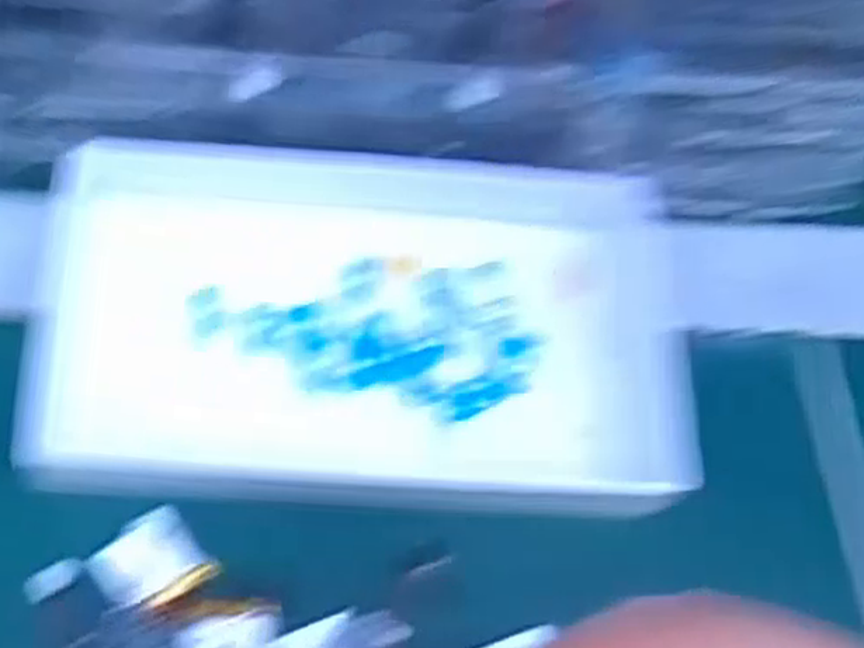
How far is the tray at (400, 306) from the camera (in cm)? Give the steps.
Endpoints: (29, 319), (688, 354)
Physical size ~ 19.4 cm
Apparent size = sqrt((688 - 29)**2 + (354 - 319)**2) = 660 px
Focal length ~ 1040 px
Distance = focal length * physical size / apparent size = 1040 * 19.4 / 660 = 30.6 cm
